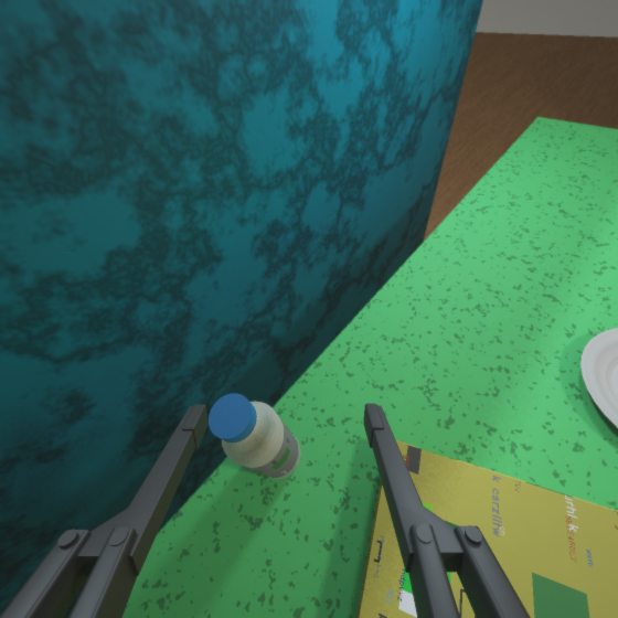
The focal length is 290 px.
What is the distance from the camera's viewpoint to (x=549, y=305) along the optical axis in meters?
0.383

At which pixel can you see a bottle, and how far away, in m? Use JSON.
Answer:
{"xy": [254, 436], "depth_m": 0.206}

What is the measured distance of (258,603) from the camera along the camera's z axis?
253 millimetres

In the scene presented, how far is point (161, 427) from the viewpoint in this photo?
517 millimetres

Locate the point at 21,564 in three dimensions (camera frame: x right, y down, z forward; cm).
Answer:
(-43.3, 38.5, 43.2)

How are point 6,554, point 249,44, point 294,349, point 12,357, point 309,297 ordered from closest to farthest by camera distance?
point 12,357
point 249,44
point 6,554
point 309,297
point 294,349

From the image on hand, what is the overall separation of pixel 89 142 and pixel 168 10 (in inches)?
5.24

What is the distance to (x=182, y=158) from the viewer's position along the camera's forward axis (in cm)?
31.7

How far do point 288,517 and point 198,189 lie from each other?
376 mm

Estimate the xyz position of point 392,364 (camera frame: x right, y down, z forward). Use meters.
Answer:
(0.106, 0.071, 0.363)

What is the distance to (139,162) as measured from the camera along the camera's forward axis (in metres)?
0.289

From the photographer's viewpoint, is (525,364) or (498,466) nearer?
(498,466)

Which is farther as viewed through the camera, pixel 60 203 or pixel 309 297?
pixel 309 297

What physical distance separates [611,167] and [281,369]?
0.793 meters

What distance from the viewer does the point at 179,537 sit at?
288 millimetres

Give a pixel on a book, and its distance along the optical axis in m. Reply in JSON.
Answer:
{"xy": [521, 531], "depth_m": 0.231}

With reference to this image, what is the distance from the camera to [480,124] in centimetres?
220.7

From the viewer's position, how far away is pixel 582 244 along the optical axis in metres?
0.434

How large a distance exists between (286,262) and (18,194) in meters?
0.369
